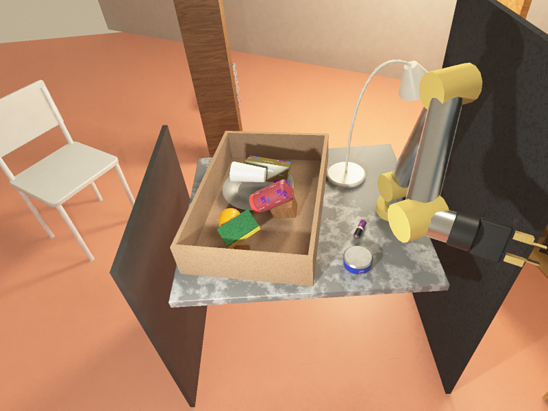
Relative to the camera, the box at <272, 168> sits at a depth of 1.33 meters.
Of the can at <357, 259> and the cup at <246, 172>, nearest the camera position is the can.
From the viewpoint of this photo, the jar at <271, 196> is 1.18 meters away.
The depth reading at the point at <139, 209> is 1.17 meters.
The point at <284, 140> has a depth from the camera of 1.48 meters.
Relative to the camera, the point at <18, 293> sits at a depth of 2.11 meters.
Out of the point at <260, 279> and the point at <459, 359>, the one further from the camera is the point at <459, 359>.
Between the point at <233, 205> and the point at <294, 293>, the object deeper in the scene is the point at <233, 205>.
